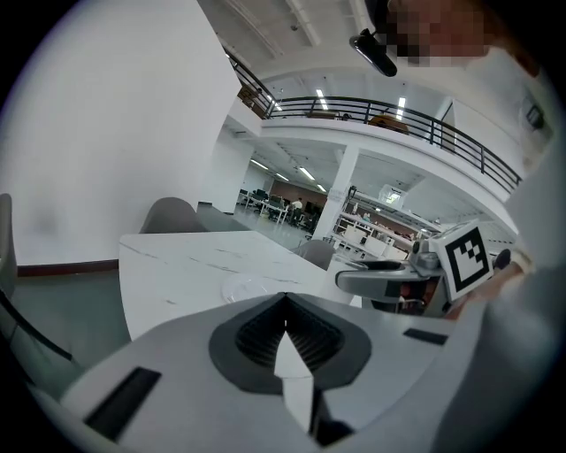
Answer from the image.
Query: At what distance from the camera does the point at 256,287 appear?
Result: 1.2 feet
Query: Which is the far one, the point at 271,178 or the point at 309,109?
Result: the point at 271,178
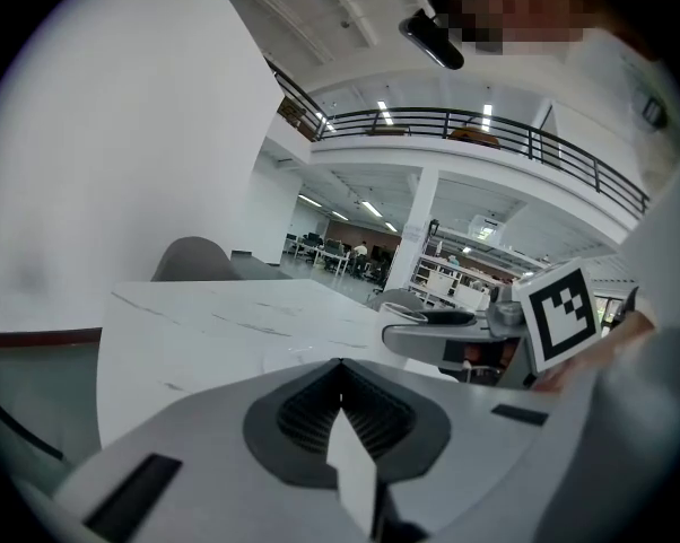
Query: At what distance from the camera does the point at 454,154 appear?
Result: 5.9 feet
Query: Which is the far one, the point at 334,370 or the point at 399,272?
Result: the point at 399,272
